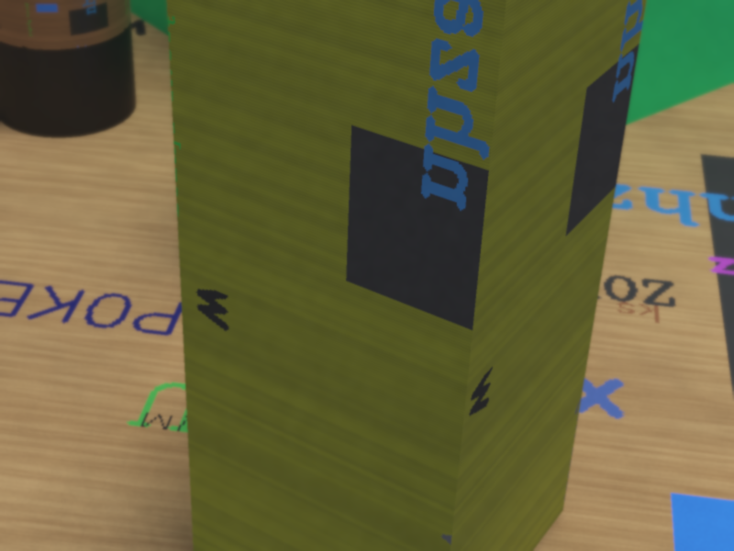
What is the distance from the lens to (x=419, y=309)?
27.7 centimetres

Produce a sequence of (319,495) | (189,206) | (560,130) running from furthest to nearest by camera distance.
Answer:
(319,495), (189,206), (560,130)

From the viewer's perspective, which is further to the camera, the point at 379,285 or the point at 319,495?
the point at 319,495

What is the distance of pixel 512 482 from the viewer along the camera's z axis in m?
0.33

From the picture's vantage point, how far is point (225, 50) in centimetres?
27.3

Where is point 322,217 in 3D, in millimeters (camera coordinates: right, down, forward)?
(-9, -12, 280)

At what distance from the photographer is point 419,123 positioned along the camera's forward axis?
25.4 cm

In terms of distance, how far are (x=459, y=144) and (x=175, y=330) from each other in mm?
218

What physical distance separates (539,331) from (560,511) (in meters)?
0.09

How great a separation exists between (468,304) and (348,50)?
0.184 feet

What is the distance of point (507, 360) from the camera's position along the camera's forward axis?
0.30 meters

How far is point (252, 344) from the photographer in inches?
12.24

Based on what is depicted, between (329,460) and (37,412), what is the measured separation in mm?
133

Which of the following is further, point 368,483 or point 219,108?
point 368,483

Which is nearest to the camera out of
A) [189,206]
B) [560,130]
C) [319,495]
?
[560,130]

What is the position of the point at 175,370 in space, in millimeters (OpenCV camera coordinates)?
(-62, 31, 431)

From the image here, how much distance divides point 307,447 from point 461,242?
7.9 centimetres

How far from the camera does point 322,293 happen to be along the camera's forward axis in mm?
290

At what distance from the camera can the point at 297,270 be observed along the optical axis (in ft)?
0.95

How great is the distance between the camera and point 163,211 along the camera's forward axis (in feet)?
1.68

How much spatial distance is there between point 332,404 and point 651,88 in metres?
0.33

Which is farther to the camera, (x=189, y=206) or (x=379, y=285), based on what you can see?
(x=189, y=206)

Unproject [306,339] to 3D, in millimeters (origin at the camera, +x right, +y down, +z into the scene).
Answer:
(-13, 14, 300)
